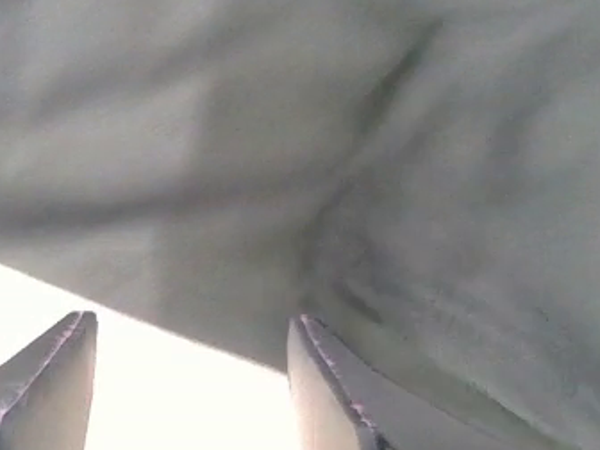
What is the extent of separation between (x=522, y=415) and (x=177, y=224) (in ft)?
0.35

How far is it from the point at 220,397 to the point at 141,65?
3.97 inches

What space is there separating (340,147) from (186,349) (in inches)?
3.01

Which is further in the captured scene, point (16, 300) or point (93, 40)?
point (16, 300)

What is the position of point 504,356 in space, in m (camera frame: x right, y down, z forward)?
(0.054, 0.035, 0.195)

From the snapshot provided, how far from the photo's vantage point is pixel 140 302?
0.676 feet

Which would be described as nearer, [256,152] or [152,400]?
[256,152]

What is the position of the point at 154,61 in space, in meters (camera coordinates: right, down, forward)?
(-0.040, -0.044, 0.188)

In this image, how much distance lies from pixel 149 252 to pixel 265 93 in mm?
57

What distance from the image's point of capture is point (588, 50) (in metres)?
0.17

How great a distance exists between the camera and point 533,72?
0.17 m

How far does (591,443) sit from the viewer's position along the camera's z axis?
196mm

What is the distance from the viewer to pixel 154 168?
0.20 metres

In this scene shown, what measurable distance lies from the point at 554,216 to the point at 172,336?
0.11 m

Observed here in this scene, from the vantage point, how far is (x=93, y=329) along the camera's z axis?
0.14 metres

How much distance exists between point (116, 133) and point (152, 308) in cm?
5.3

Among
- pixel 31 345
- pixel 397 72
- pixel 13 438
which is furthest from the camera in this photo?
pixel 397 72

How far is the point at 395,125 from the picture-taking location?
0.18 meters

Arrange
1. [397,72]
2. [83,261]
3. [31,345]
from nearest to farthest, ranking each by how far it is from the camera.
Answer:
[31,345] < [397,72] < [83,261]

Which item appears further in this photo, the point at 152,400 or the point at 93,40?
the point at 152,400

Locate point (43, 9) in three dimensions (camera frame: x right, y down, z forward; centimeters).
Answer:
(-7.2, -6.0, 18.9)

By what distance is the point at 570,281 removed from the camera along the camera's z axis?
0.19 metres

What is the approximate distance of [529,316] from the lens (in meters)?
0.19
